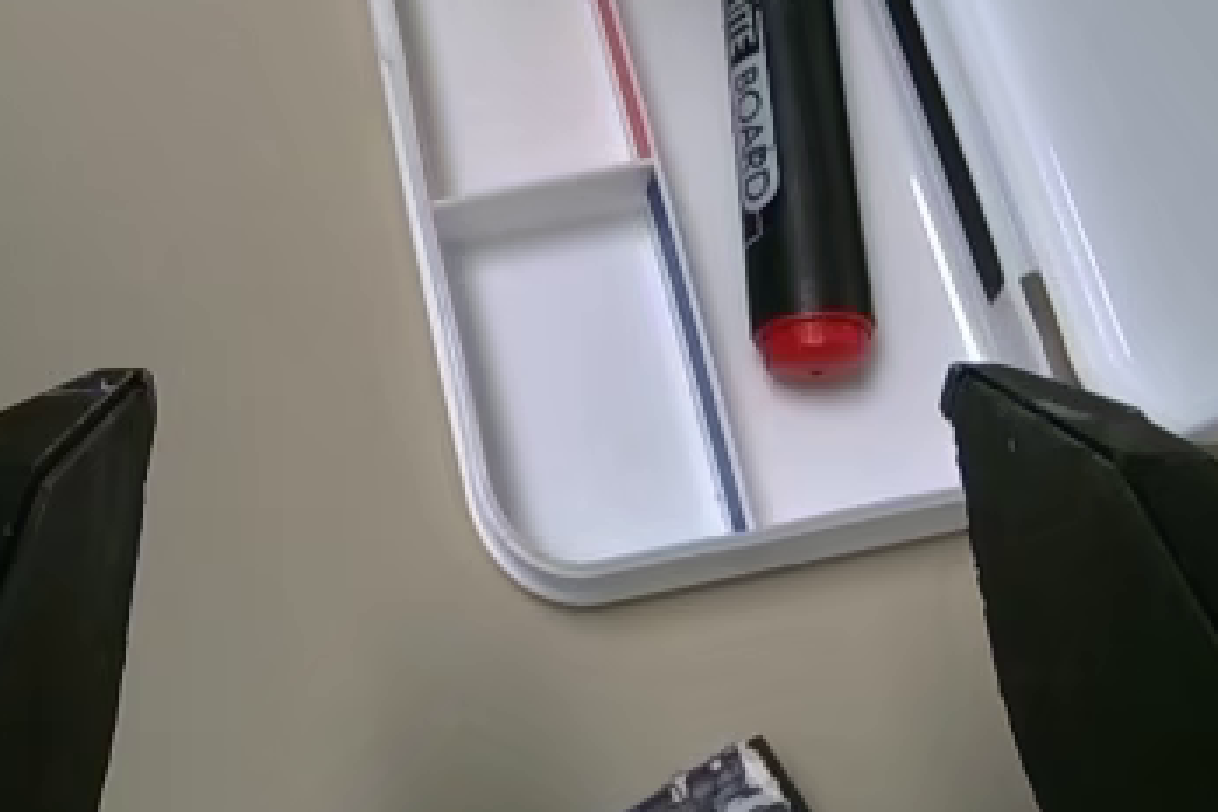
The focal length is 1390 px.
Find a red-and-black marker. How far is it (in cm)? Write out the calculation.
Position in the image: (782, 33)
Opposite edges: (729, 47), (834, 38)
Apparent size = sqrt((834 - 729)^2 + (47 - 38)^2) = 105 px
Physical size ≈ 1.6 cm
Depth = focal length * physical size / apparent size = 1390 * 1.6 / 105 = 21.2 cm
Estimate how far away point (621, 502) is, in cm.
21.3
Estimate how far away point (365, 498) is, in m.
0.221
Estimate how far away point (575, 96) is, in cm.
23.4
